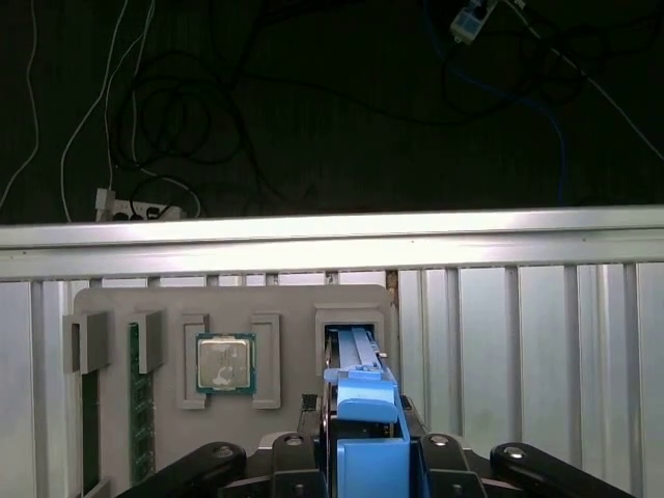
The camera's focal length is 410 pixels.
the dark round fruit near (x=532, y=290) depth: not found
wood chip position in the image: not in the image
